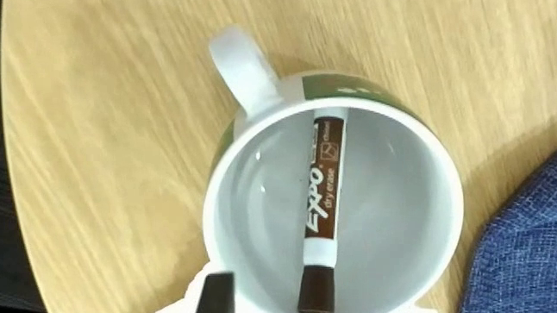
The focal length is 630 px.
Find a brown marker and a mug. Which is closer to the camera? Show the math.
Brown marker: at (319, 239), depth ≈ 29.3 cm
Mug: at (400, 200), depth ≈ 34.4 cm
Depths: 29.3 < 34.4
Closer to the camera: brown marker
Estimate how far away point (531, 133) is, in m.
0.372
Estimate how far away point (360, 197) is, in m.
0.368
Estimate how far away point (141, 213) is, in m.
0.369
